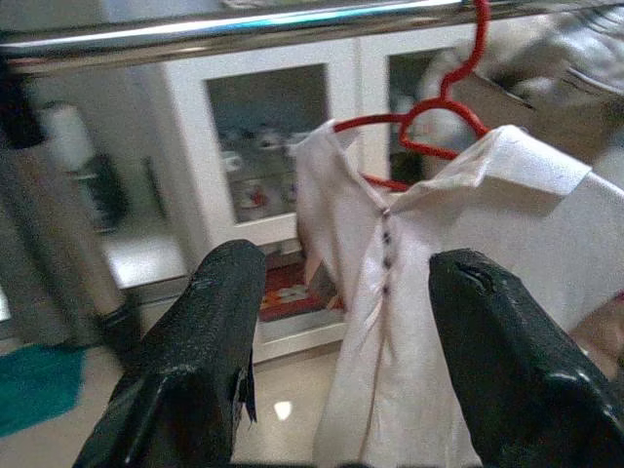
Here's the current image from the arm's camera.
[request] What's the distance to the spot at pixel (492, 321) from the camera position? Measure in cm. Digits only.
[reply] 7
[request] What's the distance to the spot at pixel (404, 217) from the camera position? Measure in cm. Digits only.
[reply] 30
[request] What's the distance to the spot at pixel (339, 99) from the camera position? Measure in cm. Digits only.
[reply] 80
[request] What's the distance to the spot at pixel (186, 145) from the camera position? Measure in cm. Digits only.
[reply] 76
